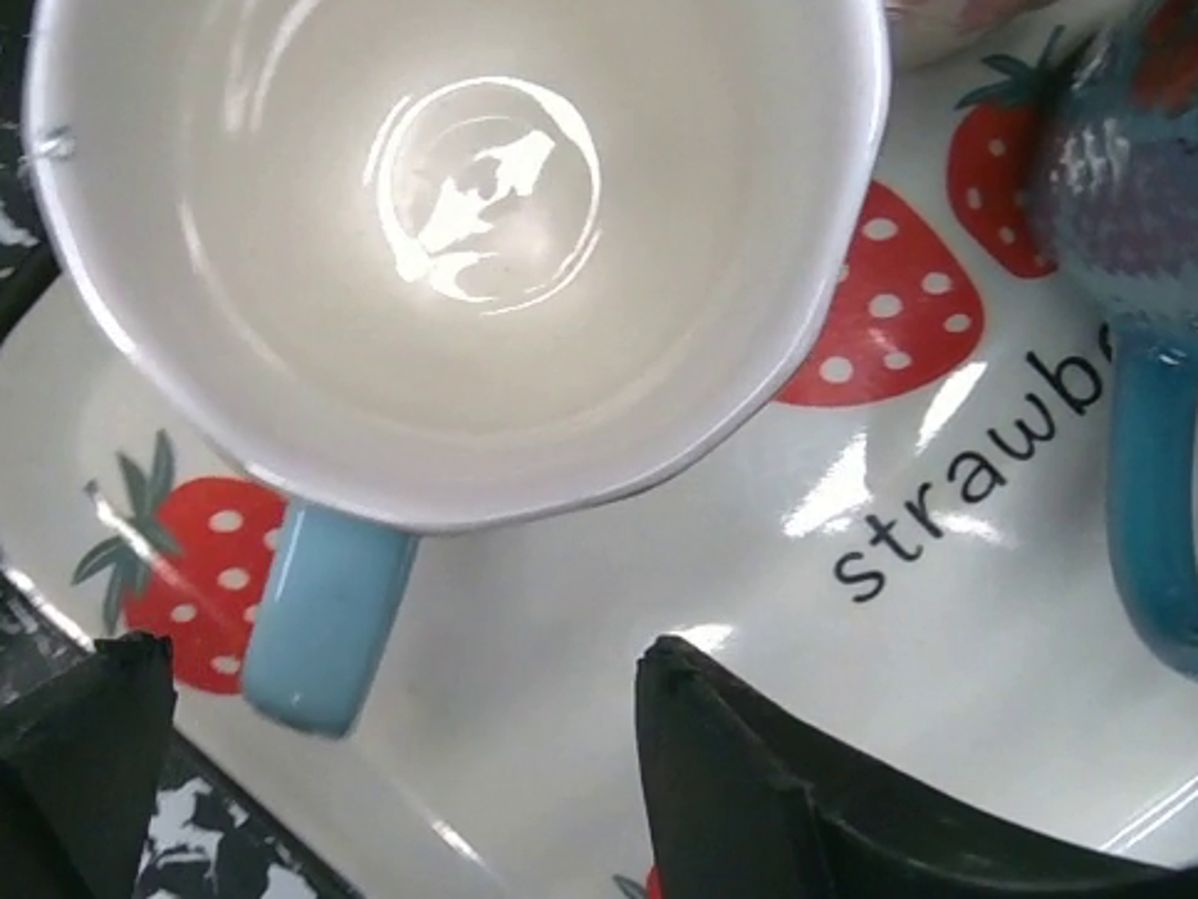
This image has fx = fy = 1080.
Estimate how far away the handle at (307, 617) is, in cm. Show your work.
Physical span ≈ 1.5 cm
Edge pixels: (261, 603), (384, 640)
Span in pixels = √((384 − 261)² + (640 − 603)²) = 128 px
Distance = focal length × physical span ÷ span in pixels = 1080 × 1.5 ÷ 128 = 12.7 cm
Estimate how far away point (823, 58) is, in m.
0.096
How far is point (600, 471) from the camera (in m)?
0.105
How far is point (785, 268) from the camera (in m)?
0.100
